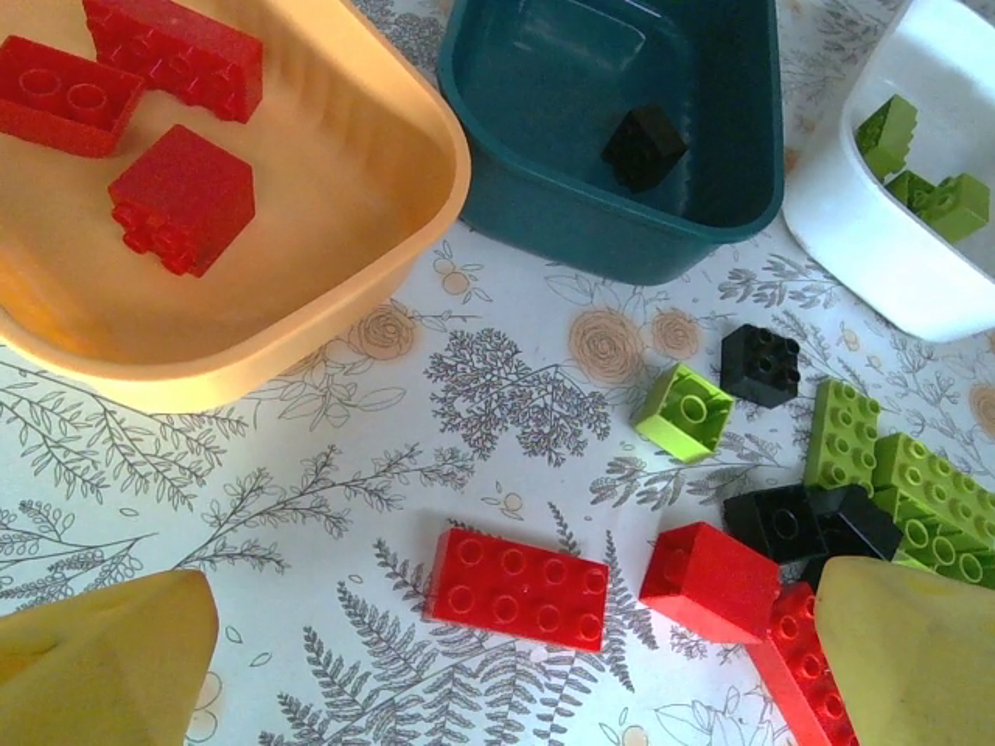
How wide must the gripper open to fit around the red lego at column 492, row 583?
Roughly 31 mm
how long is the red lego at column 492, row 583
Roughly 64 mm
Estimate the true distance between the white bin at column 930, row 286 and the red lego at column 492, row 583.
Roughly 282 mm
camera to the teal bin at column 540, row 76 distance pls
Roughly 346 mm
